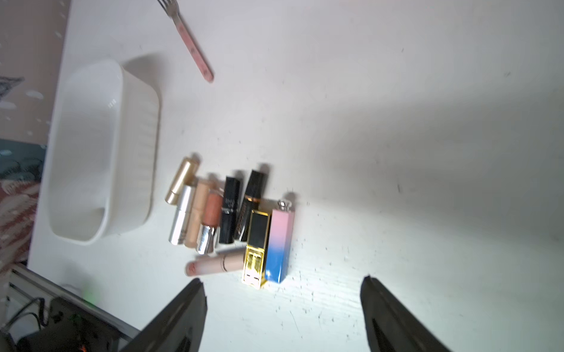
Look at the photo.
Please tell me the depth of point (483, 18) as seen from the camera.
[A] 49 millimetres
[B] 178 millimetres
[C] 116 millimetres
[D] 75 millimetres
[B]
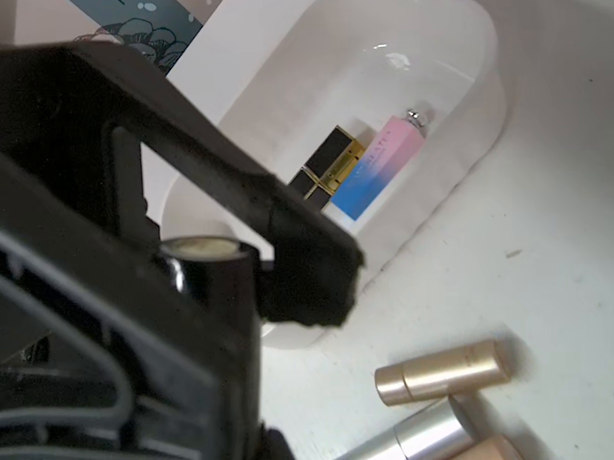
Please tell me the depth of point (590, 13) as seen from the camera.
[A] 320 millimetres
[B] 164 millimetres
[A]
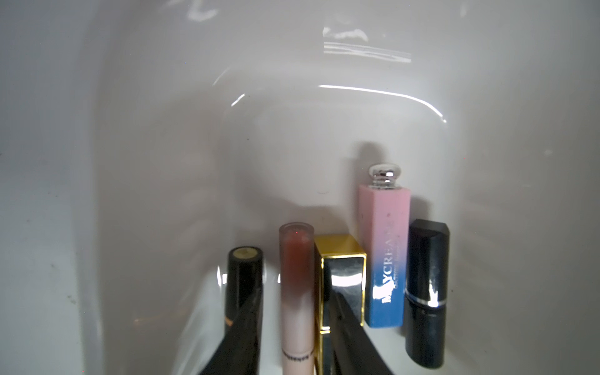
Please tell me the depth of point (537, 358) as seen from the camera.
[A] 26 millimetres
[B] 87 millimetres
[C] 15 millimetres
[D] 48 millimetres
[B]
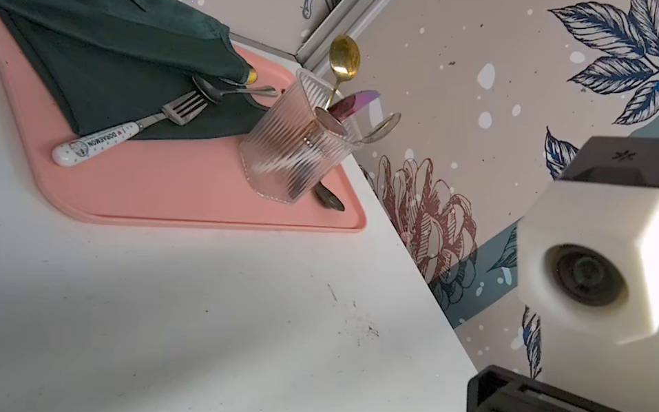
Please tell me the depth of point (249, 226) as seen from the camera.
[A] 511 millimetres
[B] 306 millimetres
[A]
